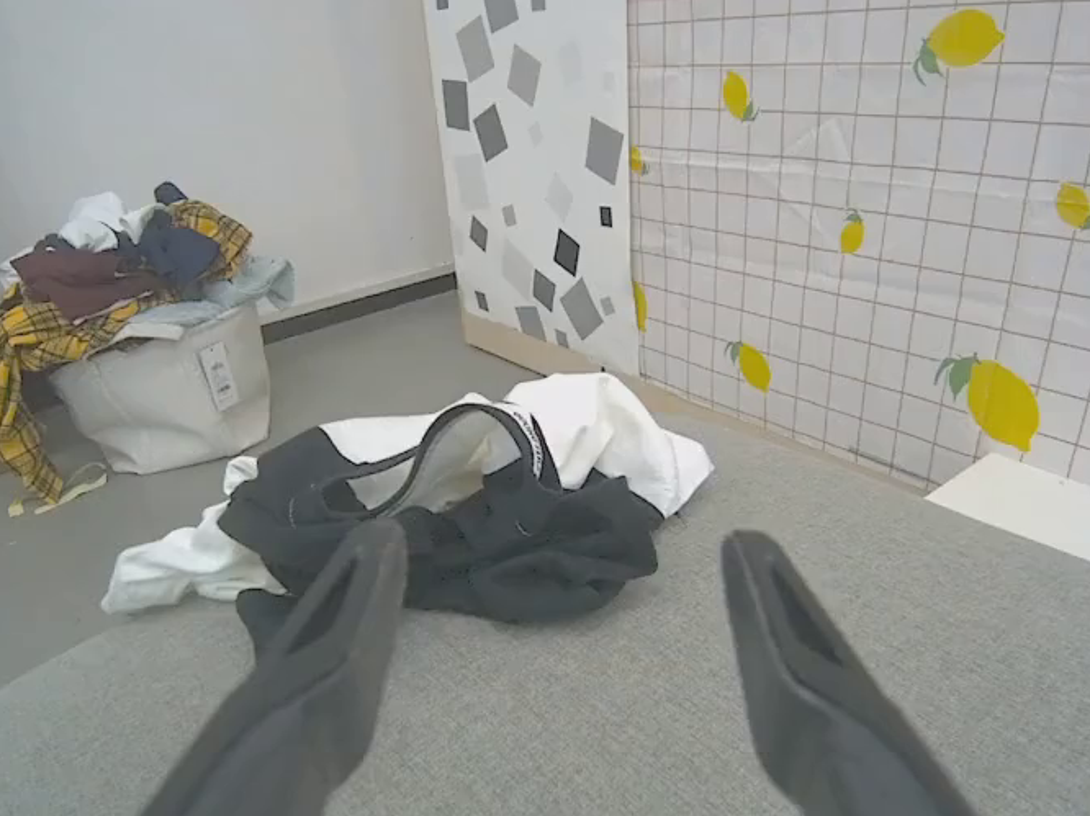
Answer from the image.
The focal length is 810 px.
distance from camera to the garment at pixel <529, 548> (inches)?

14.2

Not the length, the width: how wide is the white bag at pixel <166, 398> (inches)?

13.0

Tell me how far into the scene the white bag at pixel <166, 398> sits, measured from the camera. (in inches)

53.2

